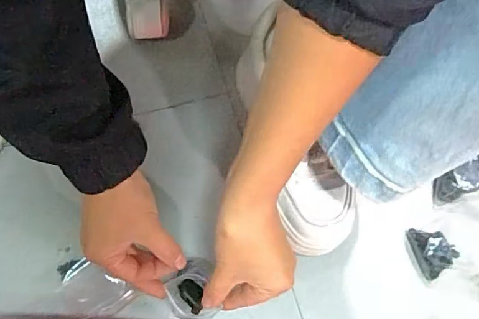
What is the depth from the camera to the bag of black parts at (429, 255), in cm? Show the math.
Opposite edges: (409, 229), (444, 271)
Actual span parallel to the image plane ≈ 5.6 cm
Apparent span = √((444 − 409)² + (271 − 229)²) = 55 px
Focal length ≈ 440 px
Distance from the camera = focal length × actual span ÷ apparent span = 440 × 5.6 ÷ 55 = 44.8 cm
